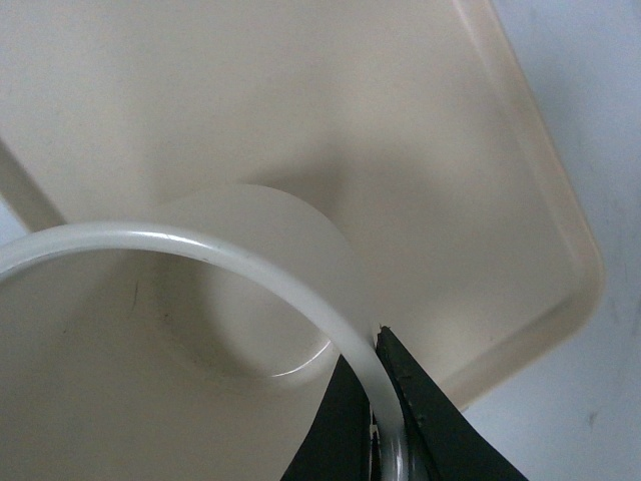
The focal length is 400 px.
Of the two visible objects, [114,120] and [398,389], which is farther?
[114,120]

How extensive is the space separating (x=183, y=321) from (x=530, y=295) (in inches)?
6.83

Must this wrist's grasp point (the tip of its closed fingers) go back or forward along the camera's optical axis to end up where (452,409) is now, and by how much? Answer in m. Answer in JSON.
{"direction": "back", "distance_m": 0.030}

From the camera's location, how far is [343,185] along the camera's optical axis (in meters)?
0.19

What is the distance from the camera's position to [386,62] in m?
0.18

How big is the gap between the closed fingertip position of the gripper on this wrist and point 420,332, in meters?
0.11

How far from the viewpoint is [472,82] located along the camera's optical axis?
0.19 metres

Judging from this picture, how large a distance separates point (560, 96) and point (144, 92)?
197 millimetres

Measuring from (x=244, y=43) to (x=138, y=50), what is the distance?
45mm

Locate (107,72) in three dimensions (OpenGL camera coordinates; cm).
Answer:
(-9.1, 7.3, -16.8)

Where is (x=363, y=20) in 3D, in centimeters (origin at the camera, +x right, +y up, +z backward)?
(1.9, 10.2, -17.9)

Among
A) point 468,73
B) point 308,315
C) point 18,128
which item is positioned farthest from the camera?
point 468,73

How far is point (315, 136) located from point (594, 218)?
0.15m

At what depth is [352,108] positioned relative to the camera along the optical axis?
184 mm

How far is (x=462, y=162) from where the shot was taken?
0.19m

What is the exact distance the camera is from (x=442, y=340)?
0.676 feet

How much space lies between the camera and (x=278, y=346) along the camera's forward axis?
17.8 cm

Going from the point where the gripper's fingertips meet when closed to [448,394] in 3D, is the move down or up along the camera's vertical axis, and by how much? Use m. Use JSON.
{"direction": "down", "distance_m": 0.055}

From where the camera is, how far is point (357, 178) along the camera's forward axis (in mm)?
188

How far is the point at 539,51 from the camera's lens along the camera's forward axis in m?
0.19

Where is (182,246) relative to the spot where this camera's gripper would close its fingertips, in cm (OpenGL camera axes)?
(-3.0, 2.2, 3.5)

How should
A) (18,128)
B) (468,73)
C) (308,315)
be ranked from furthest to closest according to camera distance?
(468,73), (18,128), (308,315)

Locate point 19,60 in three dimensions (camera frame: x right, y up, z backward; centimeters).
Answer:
(-12.4, 7.6, -16.3)

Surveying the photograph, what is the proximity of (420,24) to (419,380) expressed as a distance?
168mm

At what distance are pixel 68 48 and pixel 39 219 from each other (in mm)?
73

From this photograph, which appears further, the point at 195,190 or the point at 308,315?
the point at 195,190
